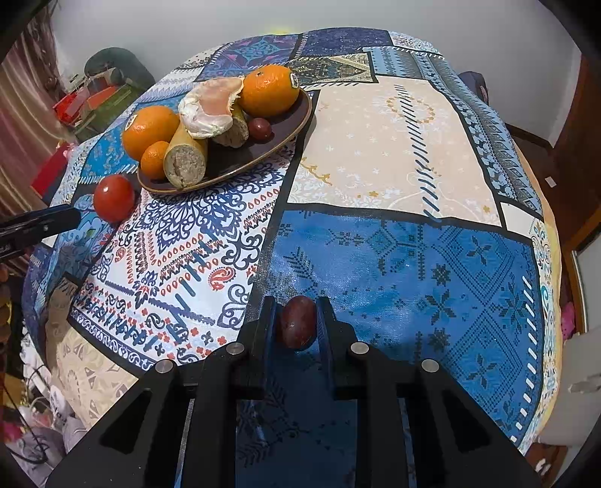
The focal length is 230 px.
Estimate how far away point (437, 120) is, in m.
0.18
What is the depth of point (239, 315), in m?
0.12
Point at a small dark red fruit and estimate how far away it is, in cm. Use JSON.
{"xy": [297, 331], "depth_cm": 10.8}
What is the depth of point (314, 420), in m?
0.09
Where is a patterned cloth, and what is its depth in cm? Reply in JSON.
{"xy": [403, 207], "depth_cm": 14.0}
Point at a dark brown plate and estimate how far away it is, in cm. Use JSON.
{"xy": [226, 161], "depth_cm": 18.3}
